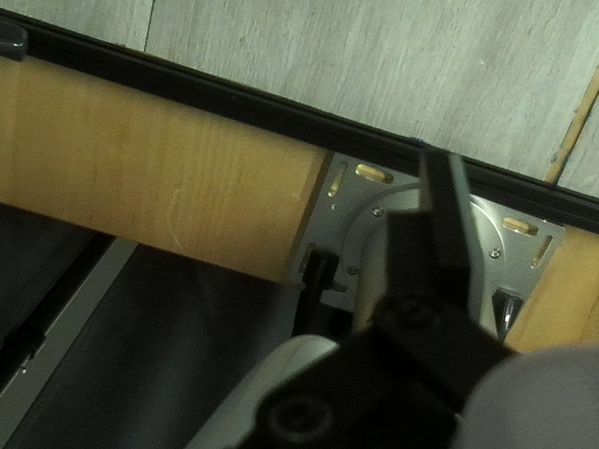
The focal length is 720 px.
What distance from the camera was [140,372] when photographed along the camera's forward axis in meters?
0.783

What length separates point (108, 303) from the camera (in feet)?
2.693

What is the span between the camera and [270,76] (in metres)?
0.516

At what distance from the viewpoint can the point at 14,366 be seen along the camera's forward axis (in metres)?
0.704

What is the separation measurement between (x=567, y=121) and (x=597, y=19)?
0.074m

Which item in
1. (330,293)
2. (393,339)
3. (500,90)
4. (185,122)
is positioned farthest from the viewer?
(330,293)

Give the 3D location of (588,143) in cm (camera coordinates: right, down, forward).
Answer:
(20.9, -5.9, 50.1)

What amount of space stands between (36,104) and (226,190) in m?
0.154

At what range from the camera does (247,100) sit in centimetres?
51.9

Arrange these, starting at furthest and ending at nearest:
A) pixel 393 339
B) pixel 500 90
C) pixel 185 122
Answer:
pixel 185 122, pixel 500 90, pixel 393 339

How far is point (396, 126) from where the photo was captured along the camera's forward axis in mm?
519

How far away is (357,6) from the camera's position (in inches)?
19.02

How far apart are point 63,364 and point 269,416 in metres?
0.688

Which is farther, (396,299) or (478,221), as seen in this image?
(478,221)

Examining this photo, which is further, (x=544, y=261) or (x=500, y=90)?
(x=544, y=261)

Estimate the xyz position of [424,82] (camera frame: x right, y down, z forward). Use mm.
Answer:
(89, -101, 500)

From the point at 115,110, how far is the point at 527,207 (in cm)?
31.6

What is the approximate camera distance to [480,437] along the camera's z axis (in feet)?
0.240

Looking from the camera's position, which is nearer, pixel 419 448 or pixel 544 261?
pixel 419 448

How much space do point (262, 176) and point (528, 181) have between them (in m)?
0.201

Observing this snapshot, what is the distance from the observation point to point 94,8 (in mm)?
513

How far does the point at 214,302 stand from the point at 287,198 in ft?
1.171

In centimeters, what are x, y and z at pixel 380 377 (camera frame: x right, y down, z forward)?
(1.2, 2.2, 10.2)
